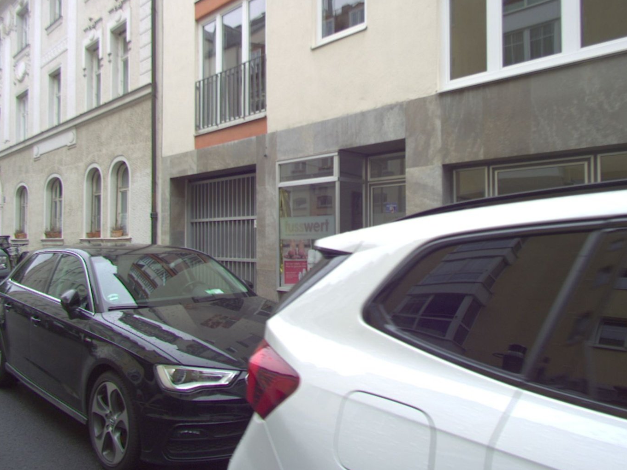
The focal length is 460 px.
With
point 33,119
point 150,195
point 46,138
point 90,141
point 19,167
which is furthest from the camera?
point 19,167

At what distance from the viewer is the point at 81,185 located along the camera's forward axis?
13.5 m

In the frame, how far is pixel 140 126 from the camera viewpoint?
11168 millimetres

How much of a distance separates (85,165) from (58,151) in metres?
2.27

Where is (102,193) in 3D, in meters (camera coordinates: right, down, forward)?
(-5.68, -1.10, 12.56)

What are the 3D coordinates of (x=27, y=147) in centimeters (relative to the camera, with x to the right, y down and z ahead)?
(-1034, -309, 1693)

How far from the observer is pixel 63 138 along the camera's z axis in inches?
573

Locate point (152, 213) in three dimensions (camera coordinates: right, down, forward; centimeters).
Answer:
(-360, -48, 1044)

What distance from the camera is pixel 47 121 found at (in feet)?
51.2

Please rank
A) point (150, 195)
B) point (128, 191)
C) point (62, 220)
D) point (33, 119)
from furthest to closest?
point (33, 119), point (62, 220), point (128, 191), point (150, 195)

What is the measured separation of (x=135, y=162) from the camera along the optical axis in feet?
37.1

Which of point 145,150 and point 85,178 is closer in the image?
point 145,150

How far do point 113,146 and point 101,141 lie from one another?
75 centimetres

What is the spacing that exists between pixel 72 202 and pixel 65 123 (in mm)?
2355

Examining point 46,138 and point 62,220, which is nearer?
point 62,220

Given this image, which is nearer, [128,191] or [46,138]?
[128,191]

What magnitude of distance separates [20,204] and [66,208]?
17.5 feet

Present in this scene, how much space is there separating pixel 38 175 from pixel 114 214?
5.84 m

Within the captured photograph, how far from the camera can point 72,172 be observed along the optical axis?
46.0 feet

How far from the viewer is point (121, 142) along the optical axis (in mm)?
11823

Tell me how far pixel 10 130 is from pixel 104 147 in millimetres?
8939

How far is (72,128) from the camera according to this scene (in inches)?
553

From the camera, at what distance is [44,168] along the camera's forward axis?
51.6 feet
